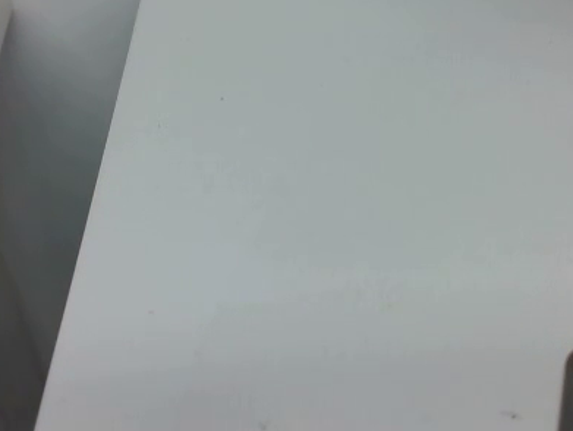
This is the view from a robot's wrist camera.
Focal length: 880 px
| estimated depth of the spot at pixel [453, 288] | 36 centimetres |
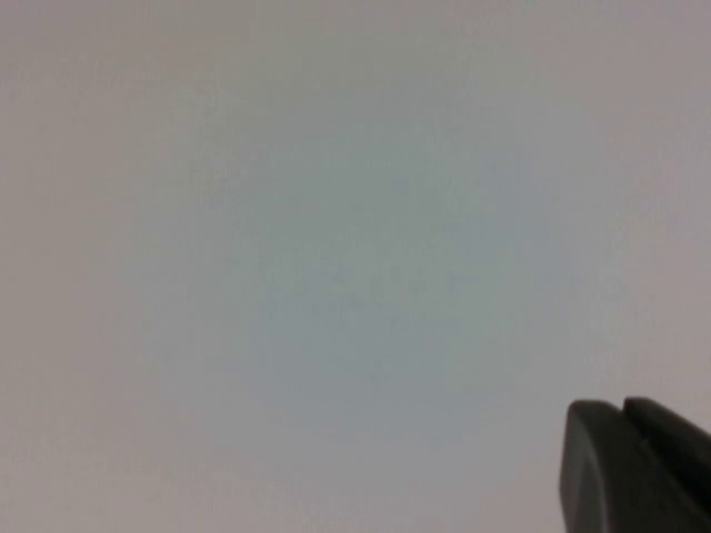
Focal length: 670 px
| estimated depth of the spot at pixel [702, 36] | 36 centimetres |
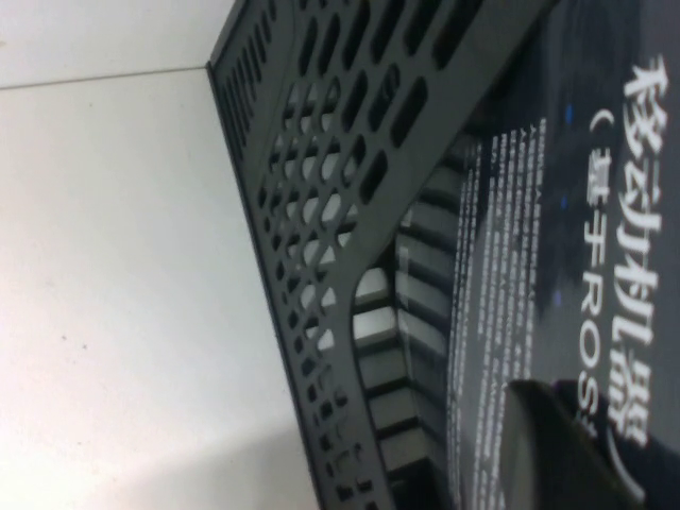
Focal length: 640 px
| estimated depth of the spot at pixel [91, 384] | 35 centimetres |
